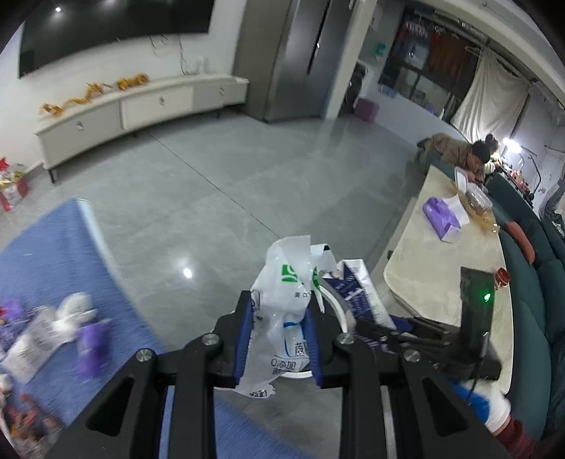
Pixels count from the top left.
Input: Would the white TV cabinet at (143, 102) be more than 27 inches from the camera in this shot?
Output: Yes
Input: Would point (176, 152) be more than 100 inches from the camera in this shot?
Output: No
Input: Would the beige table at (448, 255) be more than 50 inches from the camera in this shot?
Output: No
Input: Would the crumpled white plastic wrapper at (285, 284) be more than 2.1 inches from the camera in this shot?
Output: Yes
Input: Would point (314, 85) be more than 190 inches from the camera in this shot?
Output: No
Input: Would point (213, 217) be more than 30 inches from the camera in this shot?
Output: Yes
